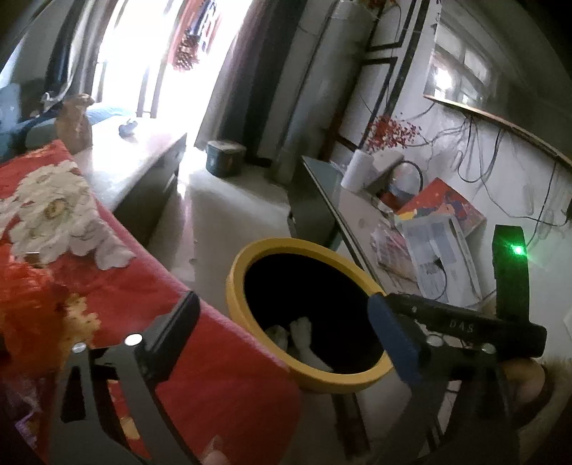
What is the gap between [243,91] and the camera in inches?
59.18

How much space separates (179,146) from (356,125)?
1212 millimetres

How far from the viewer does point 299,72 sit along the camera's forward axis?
1471 millimetres

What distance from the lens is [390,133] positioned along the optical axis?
31.70 inches

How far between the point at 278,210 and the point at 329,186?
0.614 meters

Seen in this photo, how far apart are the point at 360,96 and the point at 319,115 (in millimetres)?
369

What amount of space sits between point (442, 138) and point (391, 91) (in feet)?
1.873

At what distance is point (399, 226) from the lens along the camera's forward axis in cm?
73.0

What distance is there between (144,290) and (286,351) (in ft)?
1.117

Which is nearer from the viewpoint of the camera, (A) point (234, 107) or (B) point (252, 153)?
(A) point (234, 107)

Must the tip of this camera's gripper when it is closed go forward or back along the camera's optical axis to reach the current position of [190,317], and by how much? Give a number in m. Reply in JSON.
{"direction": "back", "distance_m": 0.036}

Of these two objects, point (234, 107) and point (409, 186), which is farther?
point (234, 107)

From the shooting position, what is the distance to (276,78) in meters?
1.511

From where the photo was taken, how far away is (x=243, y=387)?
0.391ft

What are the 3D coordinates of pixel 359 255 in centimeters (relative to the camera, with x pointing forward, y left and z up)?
(59.7, -21.1, -5.9)

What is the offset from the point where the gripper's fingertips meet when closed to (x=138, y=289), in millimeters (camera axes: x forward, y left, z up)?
(19, 121, -11)

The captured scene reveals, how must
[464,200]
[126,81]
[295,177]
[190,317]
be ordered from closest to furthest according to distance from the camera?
[190,317]
[464,200]
[295,177]
[126,81]

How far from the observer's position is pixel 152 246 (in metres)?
0.885

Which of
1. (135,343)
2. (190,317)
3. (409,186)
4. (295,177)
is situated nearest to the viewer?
(135,343)

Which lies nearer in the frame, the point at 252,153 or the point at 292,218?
the point at 292,218

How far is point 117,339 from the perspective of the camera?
110 millimetres

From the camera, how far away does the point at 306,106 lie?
4.799 ft

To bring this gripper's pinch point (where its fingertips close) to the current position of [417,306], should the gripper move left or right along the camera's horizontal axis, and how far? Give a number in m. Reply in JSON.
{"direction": "right", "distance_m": 0.065}

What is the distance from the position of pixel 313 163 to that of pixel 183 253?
81.5 cm

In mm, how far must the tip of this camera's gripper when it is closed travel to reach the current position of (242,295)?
115

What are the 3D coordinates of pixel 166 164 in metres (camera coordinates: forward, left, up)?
(0.903, 0.569, 0.337)

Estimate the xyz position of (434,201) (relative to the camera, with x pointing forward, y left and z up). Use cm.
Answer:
(69.4, -57.1, 12.7)
